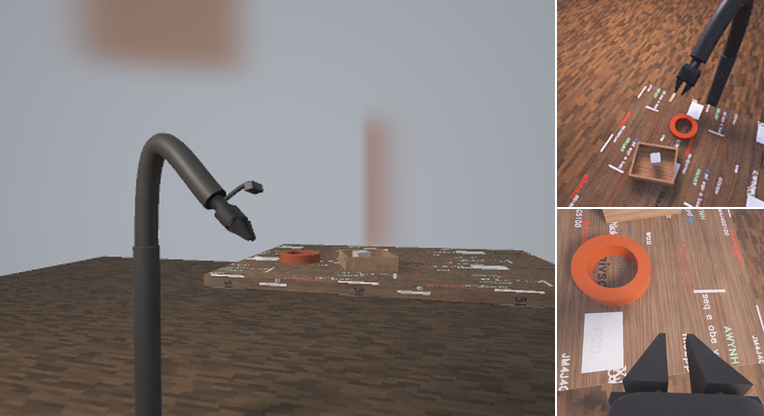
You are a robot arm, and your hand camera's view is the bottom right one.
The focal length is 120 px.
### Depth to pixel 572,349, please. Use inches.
6.8in.

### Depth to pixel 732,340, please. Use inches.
8.3in.

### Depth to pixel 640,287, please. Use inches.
7.3in.

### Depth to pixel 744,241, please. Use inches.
52.6in.

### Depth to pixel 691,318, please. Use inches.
8.3in.

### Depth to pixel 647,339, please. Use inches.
7.5in.

